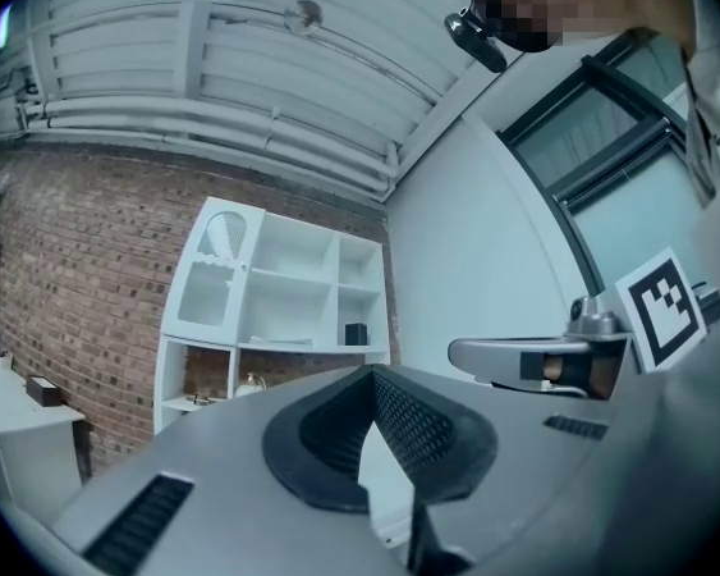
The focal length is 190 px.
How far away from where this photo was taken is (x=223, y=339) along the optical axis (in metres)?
0.629

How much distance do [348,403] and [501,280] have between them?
0.964m

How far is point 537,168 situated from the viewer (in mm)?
860

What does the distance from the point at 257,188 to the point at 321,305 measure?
991 millimetres

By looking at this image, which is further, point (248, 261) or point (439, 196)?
point (439, 196)

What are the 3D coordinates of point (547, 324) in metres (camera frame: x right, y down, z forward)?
(0.737, 0.162, 0.576)

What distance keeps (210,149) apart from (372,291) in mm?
1512

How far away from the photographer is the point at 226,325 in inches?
25.63

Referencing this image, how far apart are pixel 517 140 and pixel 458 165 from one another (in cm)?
62.2

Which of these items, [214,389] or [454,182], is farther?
[454,182]

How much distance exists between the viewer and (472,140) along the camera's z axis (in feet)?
3.060

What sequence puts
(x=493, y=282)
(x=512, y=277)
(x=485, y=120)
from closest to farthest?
(x=512, y=277), (x=493, y=282), (x=485, y=120)

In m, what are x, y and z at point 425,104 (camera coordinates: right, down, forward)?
(0.494, -1.412, 1.074)

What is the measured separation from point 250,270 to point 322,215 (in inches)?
32.71

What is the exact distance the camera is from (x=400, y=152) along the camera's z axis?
1.430 m

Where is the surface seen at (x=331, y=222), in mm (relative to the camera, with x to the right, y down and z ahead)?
(-221, -509, 1443)

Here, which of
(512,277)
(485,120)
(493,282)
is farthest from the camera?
(485,120)

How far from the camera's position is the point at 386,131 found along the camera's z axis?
4.306 ft

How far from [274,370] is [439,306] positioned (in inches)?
38.74

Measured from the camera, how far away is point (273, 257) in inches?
42.05

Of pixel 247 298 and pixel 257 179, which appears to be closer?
pixel 247 298

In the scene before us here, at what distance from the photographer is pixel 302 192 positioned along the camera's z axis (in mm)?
1402

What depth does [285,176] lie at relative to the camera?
136.0 cm
